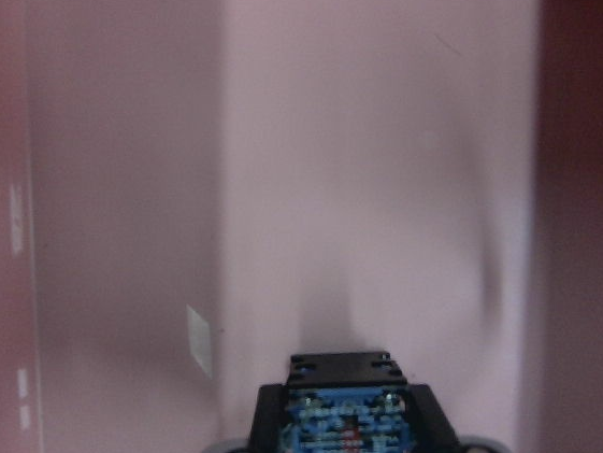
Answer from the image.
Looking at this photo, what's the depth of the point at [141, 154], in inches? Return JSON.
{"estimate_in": 6.0}

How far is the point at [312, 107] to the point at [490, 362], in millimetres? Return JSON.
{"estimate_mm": 99}

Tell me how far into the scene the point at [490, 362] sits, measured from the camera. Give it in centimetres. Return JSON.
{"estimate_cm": 16.1}

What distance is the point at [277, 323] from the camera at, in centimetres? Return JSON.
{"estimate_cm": 15.7}

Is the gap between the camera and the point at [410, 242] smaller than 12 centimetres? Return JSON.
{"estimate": false}

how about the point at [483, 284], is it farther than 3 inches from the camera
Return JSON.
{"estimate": true}

